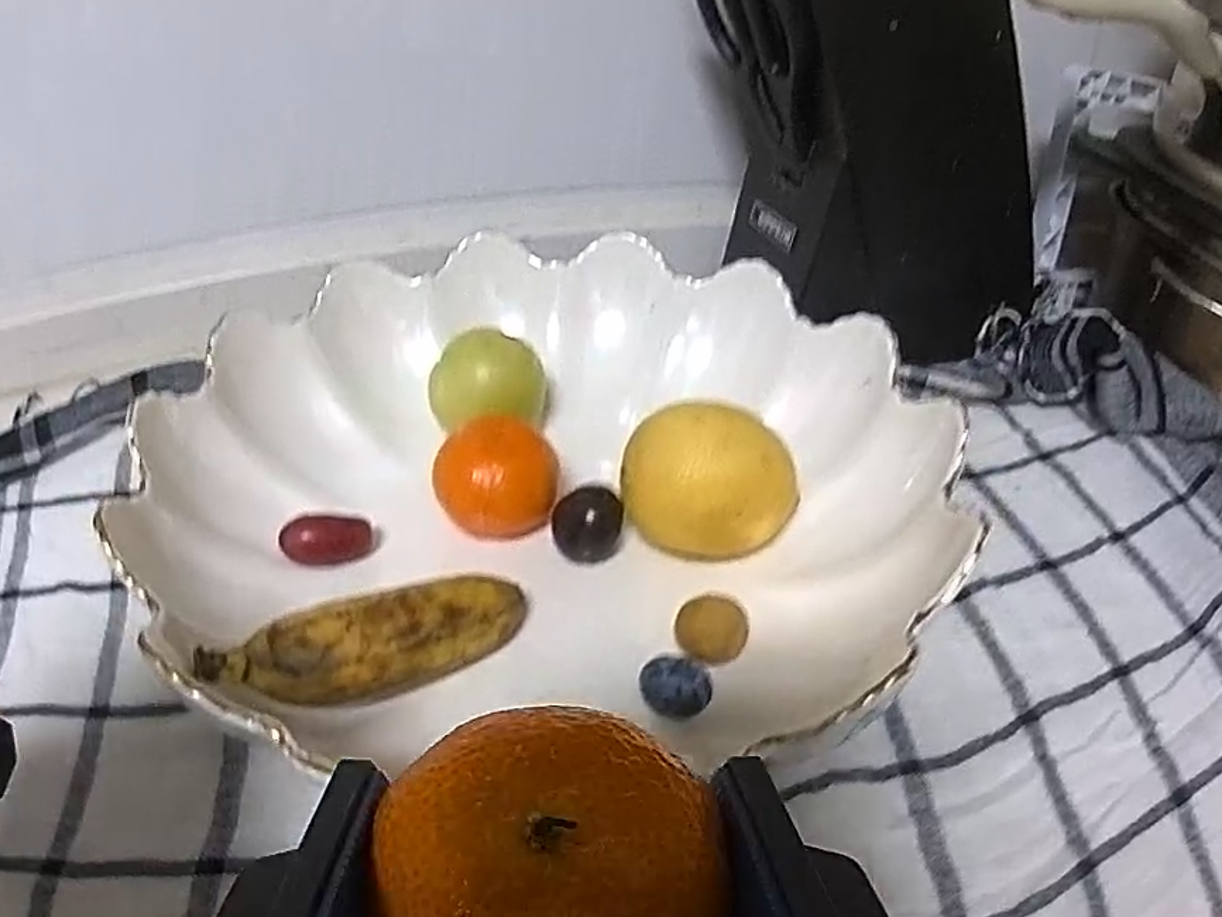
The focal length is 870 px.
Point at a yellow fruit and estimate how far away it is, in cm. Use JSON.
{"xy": [710, 484], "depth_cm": 28.2}
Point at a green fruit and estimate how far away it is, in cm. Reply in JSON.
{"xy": [484, 381], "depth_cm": 34.0}
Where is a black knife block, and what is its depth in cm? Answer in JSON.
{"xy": [889, 130], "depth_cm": 33.0}
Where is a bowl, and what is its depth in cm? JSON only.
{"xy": [899, 442], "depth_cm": 29.3}
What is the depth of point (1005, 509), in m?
0.345
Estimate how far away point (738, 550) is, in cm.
29.9
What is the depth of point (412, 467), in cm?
35.5
